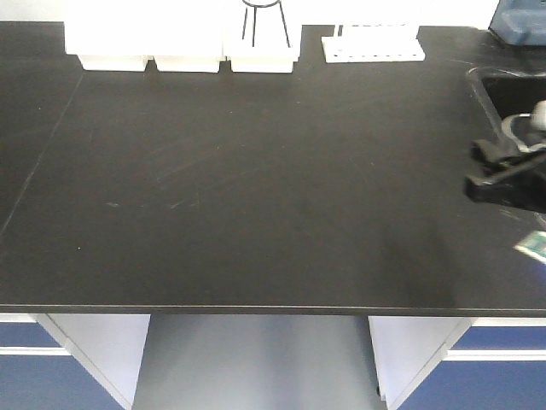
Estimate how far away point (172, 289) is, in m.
0.57
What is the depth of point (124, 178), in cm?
70.7
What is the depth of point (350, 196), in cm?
68.0
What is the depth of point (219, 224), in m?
0.65
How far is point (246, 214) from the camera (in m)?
0.66
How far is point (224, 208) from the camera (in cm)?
67.0
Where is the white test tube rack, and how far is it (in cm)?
(357, 43), 93.5 cm
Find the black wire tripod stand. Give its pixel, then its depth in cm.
(282, 16), 101.5 cm
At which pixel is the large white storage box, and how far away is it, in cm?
(91, 27), 92.7 cm
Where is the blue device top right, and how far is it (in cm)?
(514, 21), 95.4 cm
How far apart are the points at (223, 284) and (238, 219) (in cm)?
11.8
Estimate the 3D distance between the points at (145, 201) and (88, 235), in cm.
9.9
